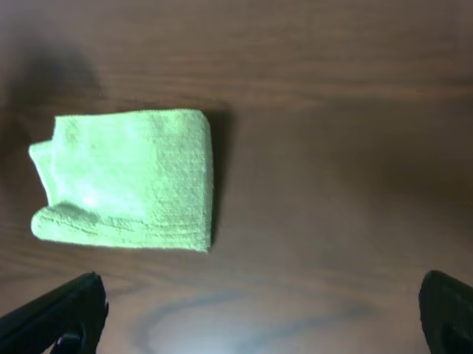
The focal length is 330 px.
Question: width of the lime-green cloth (millimetres)?
Answer: 116

Question: From where this photo was taken, how far away is the lime-green cloth (millimetres)?
Answer: 284

